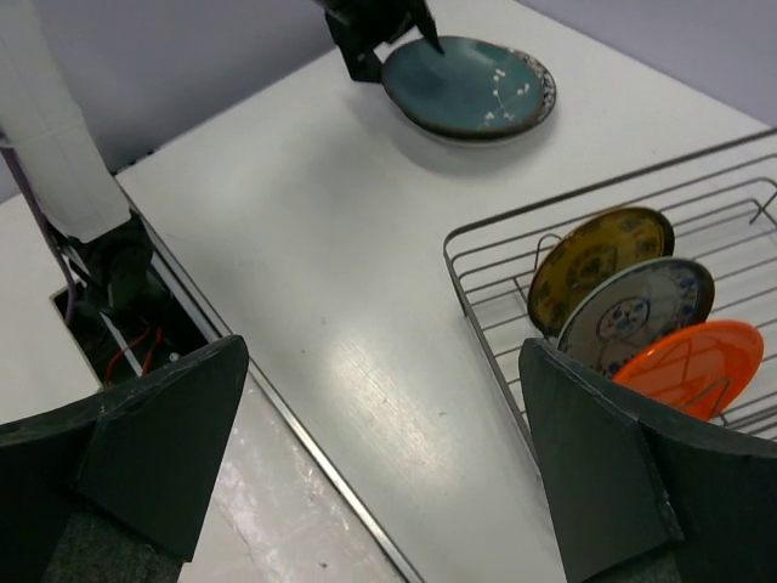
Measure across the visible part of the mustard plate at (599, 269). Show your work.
Actual size ≈ 14.3 cm
Edge pixels: (528, 309), (660, 215)
Apparent size = sqrt((660 - 528)^2 + (309 - 215)^2) = 162 px
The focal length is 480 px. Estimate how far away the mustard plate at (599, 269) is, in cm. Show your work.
Depth = focal length * actual size / apparent size = 480 * 14.3 / 162 = 42.4 cm
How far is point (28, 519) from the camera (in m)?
0.06
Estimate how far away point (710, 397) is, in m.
0.40
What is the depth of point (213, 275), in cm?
56.4
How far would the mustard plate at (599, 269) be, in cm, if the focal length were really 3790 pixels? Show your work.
Depth = focal length * actual size / apparent size = 3790 * 14.3 / 162 = 334.5 cm
